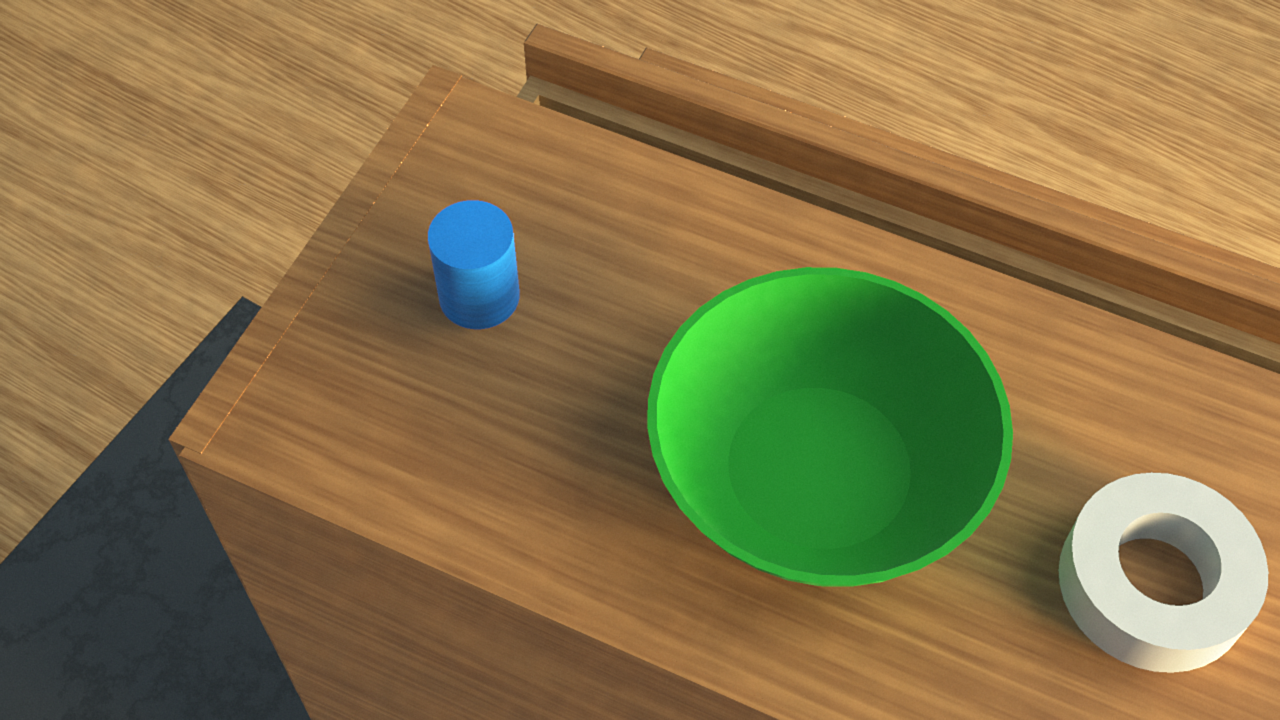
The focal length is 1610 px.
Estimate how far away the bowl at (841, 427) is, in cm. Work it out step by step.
Real size ≈ 11.5 cm
Edge pixels: (648, 427), (1012, 427)
Size in pixels = 1012 - 648 = 364 px
Depth = focal length × real size / size in pixels = 1610 × 11.5 / 364 = 50.9 cm
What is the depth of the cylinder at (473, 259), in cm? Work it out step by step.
Real size ≈ 4.6 cm
Edge pixels: (466, 201), (482, 328)
Size in pixels = √((482 - 466)² + (328 - 201)²) = 128 px
Depth = focal length × real size / size in pixels = 1610 × 4.6 / 128 = 57.9 cm
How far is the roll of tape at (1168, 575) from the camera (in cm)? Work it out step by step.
Real size ≈ 5.9 cm
Edge pixels: (1074, 525), (1251, 620)
Size in pixels = √((1251 - 1074)² + (620 - 525)²) = 201 px
Depth = focal length × real size / size in pixels = 1610 × 5.9 / 201 = 47.3 cm
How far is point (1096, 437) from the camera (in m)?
0.548
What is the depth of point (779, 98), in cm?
80.7
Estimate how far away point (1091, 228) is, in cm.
61.3
